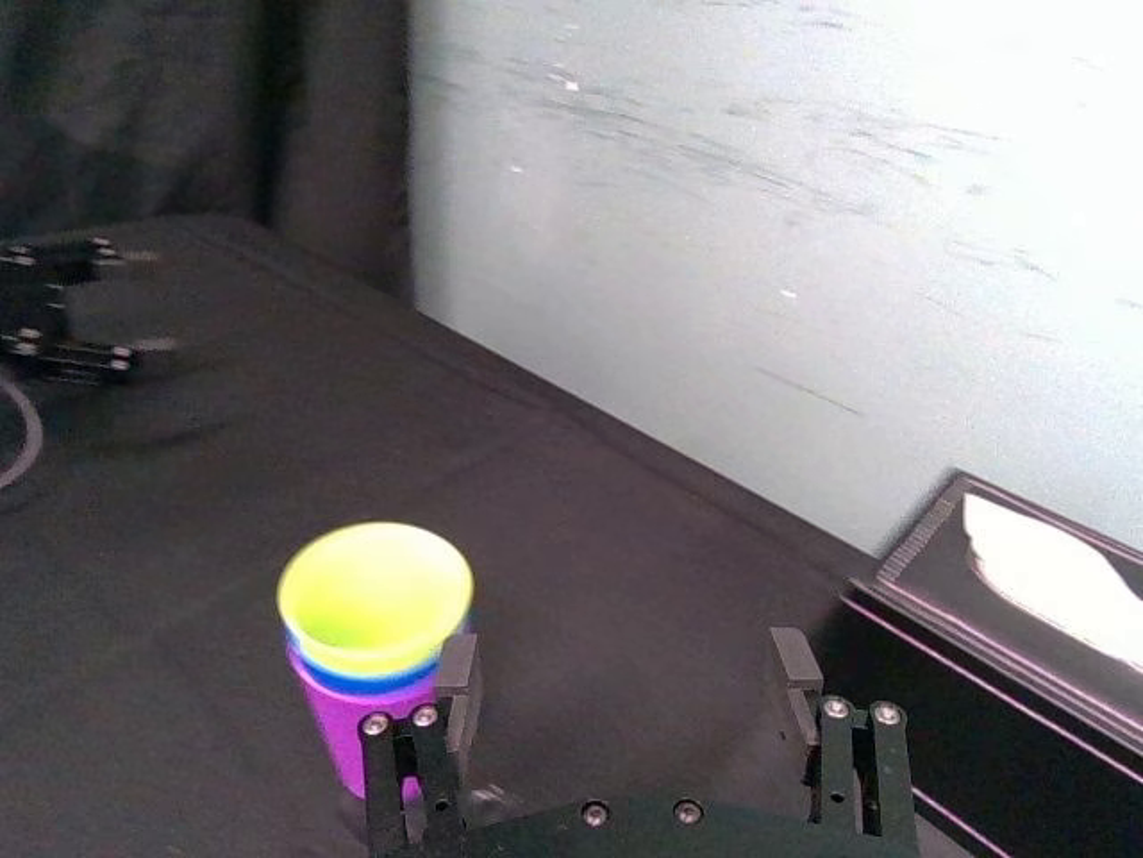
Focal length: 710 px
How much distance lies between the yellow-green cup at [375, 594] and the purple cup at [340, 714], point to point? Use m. 0.048 meters
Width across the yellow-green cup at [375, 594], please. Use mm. 66 millimeters
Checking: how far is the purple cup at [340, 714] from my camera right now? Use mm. 241 millimeters
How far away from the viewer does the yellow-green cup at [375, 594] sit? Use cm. 27.4 centimeters
